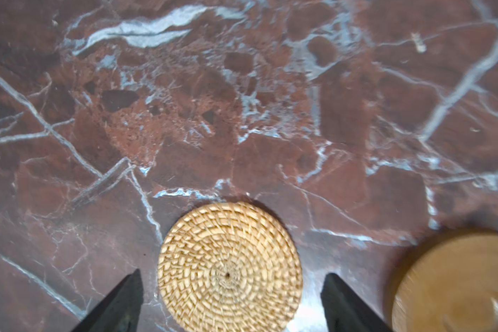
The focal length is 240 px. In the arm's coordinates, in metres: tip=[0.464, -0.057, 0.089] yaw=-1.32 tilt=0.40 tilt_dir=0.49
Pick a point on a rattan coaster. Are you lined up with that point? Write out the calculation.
Rattan coaster: pixel (229, 265)
Going straight down, the gripper lands at: (239, 220)
Offset right in the picture ≈ -0.007 m
Offset up in the picture ≈ -0.032 m
Picture right, in the arm's axes = (cos(yaw), sin(yaw)) = (cos(-1.32), sin(-1.32)) = (0.248, -0.969)
Picture up, in the arm's axes = (-sin(yaw), cos(yaw)) = (0.969, 0.248)
Move = offset right × picture right + offset up × picture up = -0.007 × (0.248, -0.969) + (-0.032) × (0.969, 0.248) = (-0.033, -0.001) m
New position = tip + move = (0.464, -0.057) + (-0.033, -0.001) = (0.431, -0.058) m
Distance to move = √((-0.033)² + (-0.001)²) = 0.033 m
Lined up (within 0.02 m)? 0.033 ≥ 0.02, so no
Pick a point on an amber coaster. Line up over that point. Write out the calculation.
Amber coaster: pixel (483, 303)
Going straight down, the gripper lands at: (239, 220)
Offset right in the picture ≈ 0.160 m
Offset up in the picture ≈ -0.046 m
Picture right, in the arm's axes = (cos(yaw), sin(yaw)) = (cos(-1.32), sin(-1.32)) = (0.248, -0.969)
Picture up, in the arm's axes = (-sin(yaw), cos(yaw)) = (0.969, 0.248)
Move = offset right × picture right + offset up × picture up = 0.160 × (0.248, -0.969) + (-0.046) × (0.969, 0.248) = (-0.005, -0.166) m
New position = tip + move = (0.464, -0.057) + (-0.005, -0.166) = (0.459, -0.223) m
Distance to move = √((-0.005)² + (-0.166)²) = 0.166 m
Lined up before the move (within 0.02 m)? 0.166 ≥ 0.02, so no
